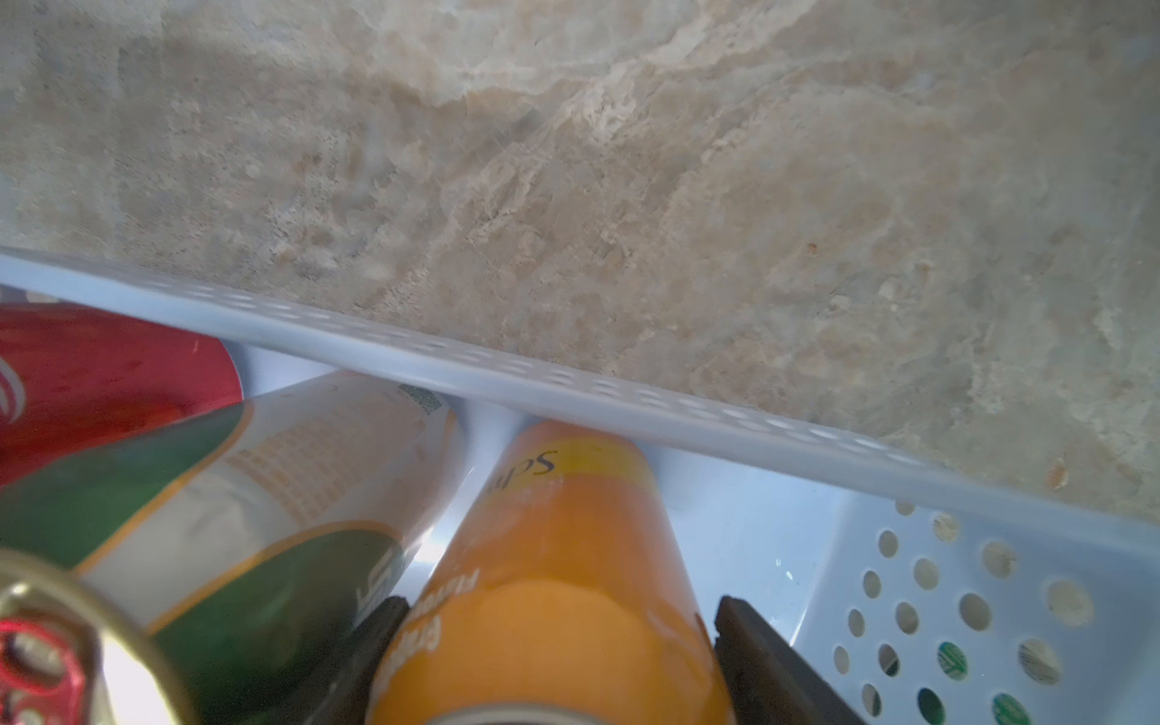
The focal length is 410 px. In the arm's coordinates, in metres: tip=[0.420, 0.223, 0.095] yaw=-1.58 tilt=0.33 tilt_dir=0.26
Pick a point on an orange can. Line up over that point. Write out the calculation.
Orange can: at (553, 628)
Spot straight below the gripper: (581, 487)
Error right in the picture ≈ 0.001 m
Error up in the picture ≈ 0.021 m (measured in the arm's xy plane; from this camera angle, the point appears below the landing spot)
Picture right, in the arm's axes = (cos(yaw), sin(yaw)) = (cos(-1.58), sin(-1.58)) = (-0.009, -1.000)
Picture up, in the arm's axes = (-sin(yaw), cos(yaw)) = (1.000, -0.009)
Move = error right × picture right + error up × picture up = 0.001 × (-0.009, -1.000) + 0.021 × (1.000, -0.009) = (0.021, -0.001) m
Target = tip + move = (0.420, 0.223) + (0.021, -0.001) = (0.441, 0.222) m
Distance to move = √(0.021² + (-0.001)²) = 0.021 m
Already lined up (within 0.02 m)? 0.021 ≥ 0.02, so no
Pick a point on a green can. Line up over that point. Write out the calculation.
Green can: at (248, 522)
Spot straight below the gripper: (581, 487)
Error right in the picture ≈ -0.053 m
Error up in the picture ≈ 0.031 m (measured in the arm's xy plane; from this camera angle, the point appears below the landing spot)
Picture right, in the arm's axes = (cos(yaw), sin(yaw)) = (cos(-1.58), sin(-1.58)) = (-0.009, -1.000)
Picture up, in the arm's axes = (-sin(yaw), cos(yaw)) = (1.000, -0.009)
Move = error right × picture right + error up × picture up = -0.053 × (-0.009, -1.000) + 0.031 × (1.000, -0.009) = (0.031, 0.053) m
Target = tip + move = (0.420, 0.223) + (0.031, 0.053) = (0.451, 0.276) m
Distance to move = √(0.031² + 0.053²) = 0.061 m
Already lined up (within 0.02 m)? 0.061 ≥ 0.02, so no
